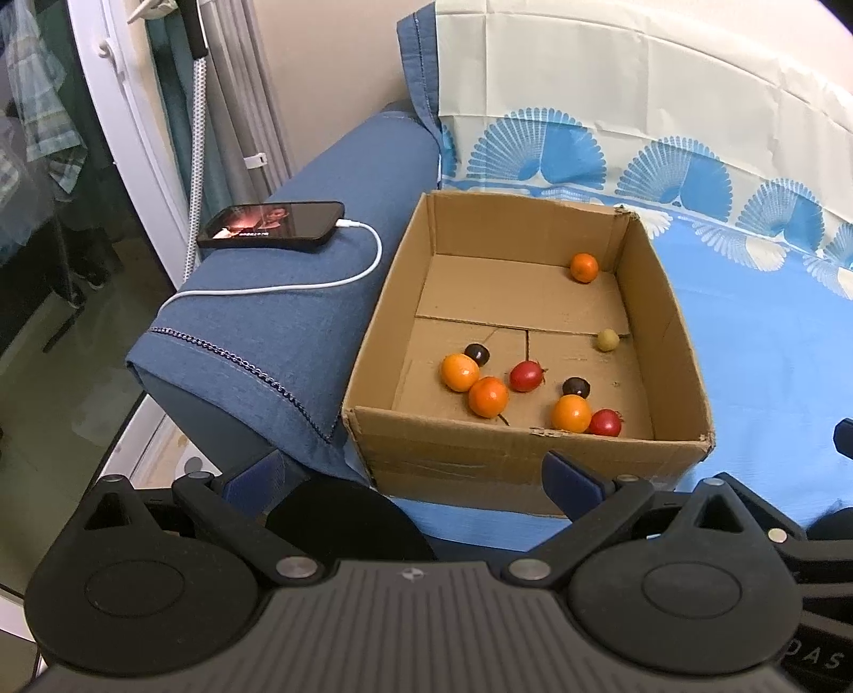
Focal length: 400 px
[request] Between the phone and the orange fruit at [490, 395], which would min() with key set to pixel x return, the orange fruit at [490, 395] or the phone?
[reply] the phone
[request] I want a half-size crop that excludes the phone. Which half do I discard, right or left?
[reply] left
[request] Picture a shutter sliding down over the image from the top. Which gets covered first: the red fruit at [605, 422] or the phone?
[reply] the phone
